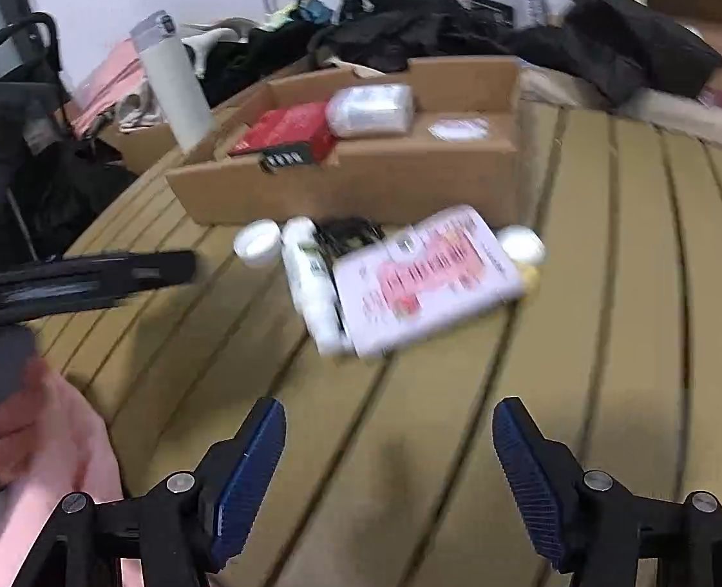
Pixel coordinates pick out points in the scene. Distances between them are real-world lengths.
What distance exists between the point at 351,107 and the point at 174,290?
0.819 feet

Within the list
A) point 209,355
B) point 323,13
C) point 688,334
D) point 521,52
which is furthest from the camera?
point 323,13

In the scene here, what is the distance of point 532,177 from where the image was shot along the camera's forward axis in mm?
308

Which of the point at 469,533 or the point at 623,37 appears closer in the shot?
the point at 469,533

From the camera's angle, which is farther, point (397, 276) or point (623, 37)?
point (623, 37)

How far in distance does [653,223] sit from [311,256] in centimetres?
26.1

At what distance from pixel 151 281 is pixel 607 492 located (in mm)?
192

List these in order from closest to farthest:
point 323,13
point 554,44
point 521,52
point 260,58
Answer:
point 554,44 → point 521,52 → point 260,58 → point 323,13

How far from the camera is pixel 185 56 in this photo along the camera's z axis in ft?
1.41

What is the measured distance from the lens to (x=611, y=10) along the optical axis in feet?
0.96

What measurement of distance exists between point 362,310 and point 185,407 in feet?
0.45

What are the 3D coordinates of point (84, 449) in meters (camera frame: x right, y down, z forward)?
(-0.189, 0.102, 0.204)

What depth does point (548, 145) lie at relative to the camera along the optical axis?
337 millimetres

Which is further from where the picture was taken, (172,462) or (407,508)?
(172,462)

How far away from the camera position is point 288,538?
6.75 inches

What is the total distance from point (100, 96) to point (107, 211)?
99.1cm

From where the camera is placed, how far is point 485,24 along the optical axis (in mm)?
669

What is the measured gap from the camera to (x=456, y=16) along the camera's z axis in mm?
636

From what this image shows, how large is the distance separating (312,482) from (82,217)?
82.2 centimetres

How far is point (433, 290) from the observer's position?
8.89 inches

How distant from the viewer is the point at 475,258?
0.750 feet

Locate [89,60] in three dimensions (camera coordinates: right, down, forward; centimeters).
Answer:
(-117.0, -97.7, 116.5)

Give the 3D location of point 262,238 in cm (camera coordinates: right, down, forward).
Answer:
(-8.0, -4.5, 31.4)
